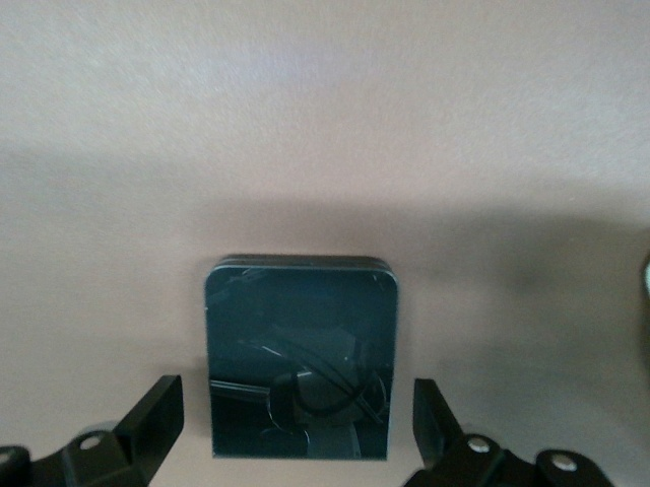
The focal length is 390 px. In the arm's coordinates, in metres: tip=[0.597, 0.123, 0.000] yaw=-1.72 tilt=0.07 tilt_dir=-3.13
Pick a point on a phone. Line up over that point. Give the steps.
Phone: pixel (300, 356)
Spot straight below the gripper: (301, 387)
Offset right in the image ~ 0.000 m
Offset up in the image ~ 0.019 m
Image right, in the arm's axes = (cos(yaw), sin(yaw)) = (cos(-1.72), sin(-1.72)) = (-0.149, -0.989)
Image up, in the arm's axes = (-sin(yaw), cos(yaw)) = (0.989, -0.149)
Move = offset right * image right + offset up * image up = 0.000 * (-0.149, -0.989) + 0.019 * (0.989, -0.149) = (0.019, -0.003) m
New position = tip + move = (0.597, 0.123) + (0.019, -0.003) = (0.616, 0.120) m
Distance to move = sqrt(0.019**2 + (-0.003)**2) = 0.019 m
Already lined up (within 0.02 m)? 0.019 < 0.02, so yes
